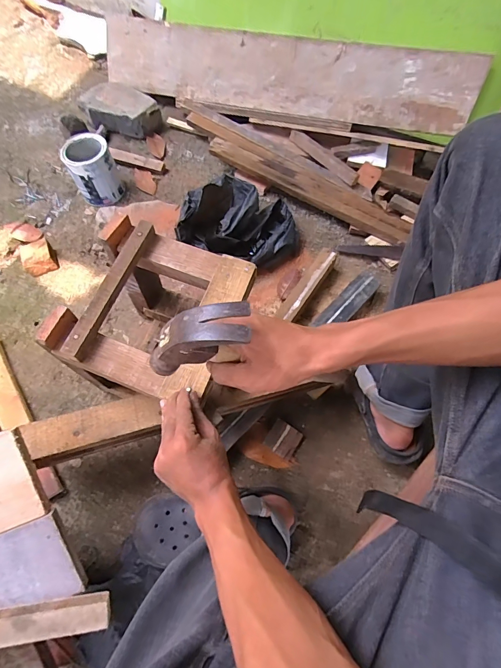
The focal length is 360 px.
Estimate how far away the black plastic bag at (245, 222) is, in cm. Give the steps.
Opposite edges: (182, 204), (300, 246)
Real span ≈ 29.4 cm
Span in pixels = √((300 − 182)² + (246 − 204)²) = 125 px
Distance from the camera = focal length × real span ÷ span in pixels = 360 × 29.4 ÷ 125 = 84.7 cm
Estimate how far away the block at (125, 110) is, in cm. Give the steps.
Opposite edges: (78, 100), (163, 121)
Real span ≈ 24.3 cm
Span in pixels = √((163 − 78)² + (121 − 100)²) = 88 px
Distance from the camera = focal length × real span ÷ span in pixels = 360 × 24.3 ÷ 88 = 99.4 cm
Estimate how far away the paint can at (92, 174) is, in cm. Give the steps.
Opposite edges: (77, 134), (107, 206)
Real span ≈ 19.2 cm
Span in pixels = √((107 − 77)² + (206 − 134)²) = 78 px
Distance from the camera = focal length × real span ÷ span in pixels = 360 × 19.2 ÷ 78 = 88.6 cm
